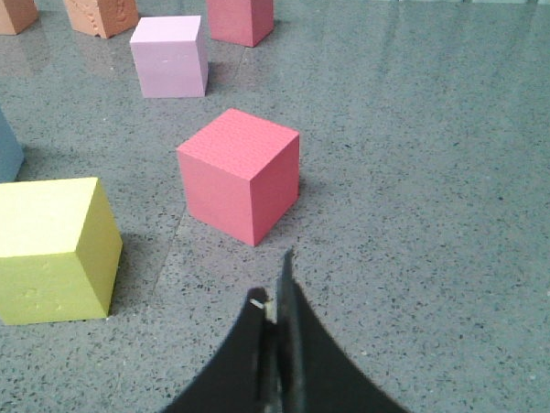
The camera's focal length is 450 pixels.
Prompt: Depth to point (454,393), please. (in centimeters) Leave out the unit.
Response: 24.0

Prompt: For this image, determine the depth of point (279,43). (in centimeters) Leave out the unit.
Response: 55.3

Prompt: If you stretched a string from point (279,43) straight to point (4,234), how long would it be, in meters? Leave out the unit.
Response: 0.408

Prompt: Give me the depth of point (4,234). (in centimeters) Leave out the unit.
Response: 24.0

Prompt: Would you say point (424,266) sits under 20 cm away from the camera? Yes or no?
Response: No

